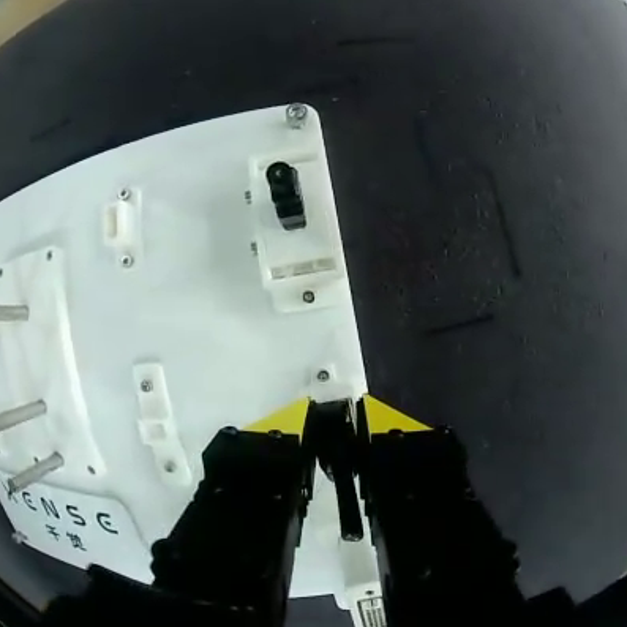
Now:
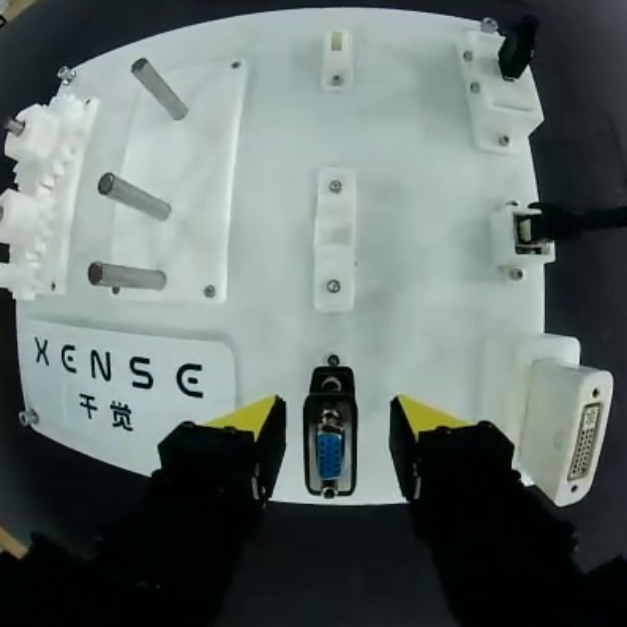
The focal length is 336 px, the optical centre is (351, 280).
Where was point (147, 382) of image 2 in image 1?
[82, 522]
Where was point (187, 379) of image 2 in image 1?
[104, 522]
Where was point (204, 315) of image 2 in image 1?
[96, 481]
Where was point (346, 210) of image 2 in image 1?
[160, 406]
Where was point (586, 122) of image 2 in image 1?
[450, 205]
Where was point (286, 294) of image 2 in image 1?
[143, 469]
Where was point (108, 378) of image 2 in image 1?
[57, 516]
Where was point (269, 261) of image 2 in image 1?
[123, 445]
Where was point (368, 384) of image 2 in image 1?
hidden
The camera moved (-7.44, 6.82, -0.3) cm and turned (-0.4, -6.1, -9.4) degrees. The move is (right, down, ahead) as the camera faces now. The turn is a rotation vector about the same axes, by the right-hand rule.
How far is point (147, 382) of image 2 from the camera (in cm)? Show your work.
Same point in image 1: (82, 522)
Lens distortion: too large to triangulate
Estimated depth: about 12.8 cm
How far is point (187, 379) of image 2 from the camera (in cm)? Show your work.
Same point in image 1: (104, 522)
Lens distortion: too large to triangulate
Estimated depth: about 12.9 cm
